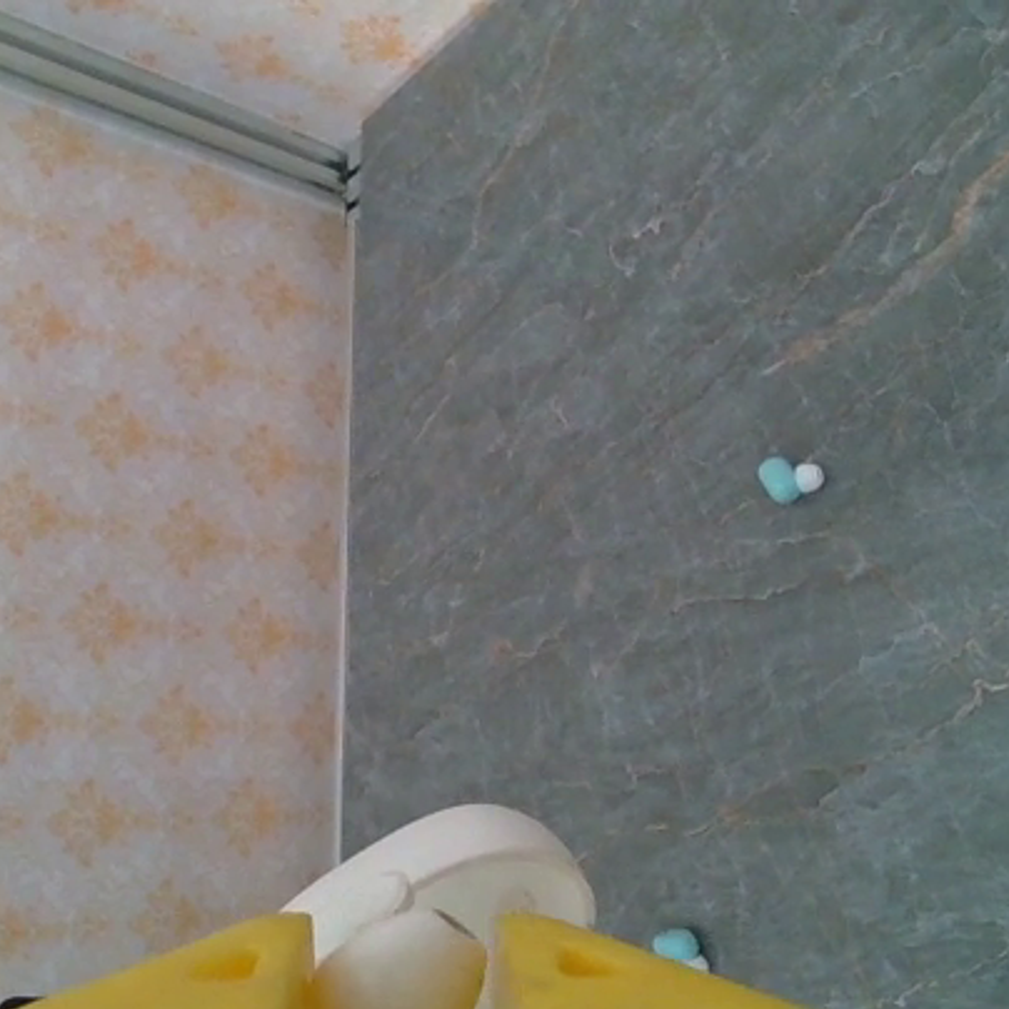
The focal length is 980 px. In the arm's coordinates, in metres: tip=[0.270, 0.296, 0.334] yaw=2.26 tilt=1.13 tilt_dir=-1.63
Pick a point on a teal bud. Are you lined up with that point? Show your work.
Teal bud: at (780, 480)
Going straight down, the gripper lands at: (408, 958)
Offset right in the picture ≈ -0.162 m, ignoring height (the point only appears right of the landing spot because of the viewpoint)
Offset up in the picture ≈ 0.148 m
Picture right, in the arm's axes = (cos(yaw), sin(yaw)) = (cos(2.26), sin(2.26)) = (-0.636, 0.772)
Picture up, in the arm's axes = (-sin(yaw), cos(yaw)) = (-0.772, -0.636)
Move = offset right * picture right + offset up * picture up = -0.162 * (-0.636, 0.772) + 0.148 * (-0.772, -0.636) = (-0.011, -0.219) m
New position = tip + move = (0.270, 0.296) + (-0.011, -0.219) = (0.259, 0.077) m
Distance to move = sqrt((-0.011)^2 + (-0.219)^2) = 0.219 m
Lined up (within 0.02 m)? 0.219 >= 0.02, so no
